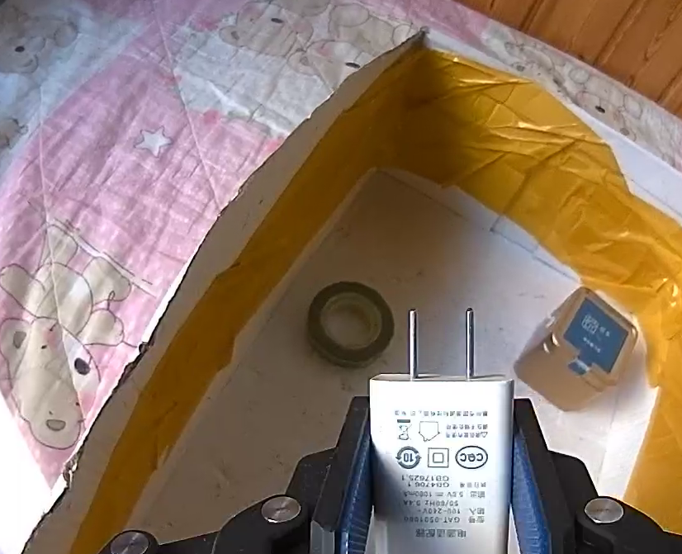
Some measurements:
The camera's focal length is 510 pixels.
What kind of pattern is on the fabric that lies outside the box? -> The fabric has a pattern of cartoon bears and stars on pink and pale areas.
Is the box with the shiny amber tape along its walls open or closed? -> The box is open at the top.
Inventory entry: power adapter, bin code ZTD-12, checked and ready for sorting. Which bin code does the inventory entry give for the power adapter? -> The bin code given for the power adapter is ZTD-12.
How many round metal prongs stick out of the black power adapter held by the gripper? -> The adapter is white rather than black, and it has two prongs.
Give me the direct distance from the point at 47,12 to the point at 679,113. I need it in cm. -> Approximately 69.3 centimeters
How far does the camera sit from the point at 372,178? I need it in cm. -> Approximately 33.7 centimeters
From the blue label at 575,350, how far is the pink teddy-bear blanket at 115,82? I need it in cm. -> Approximately 37.6 centimeters
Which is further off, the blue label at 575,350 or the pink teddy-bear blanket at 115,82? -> The pink teddy-bear blanket
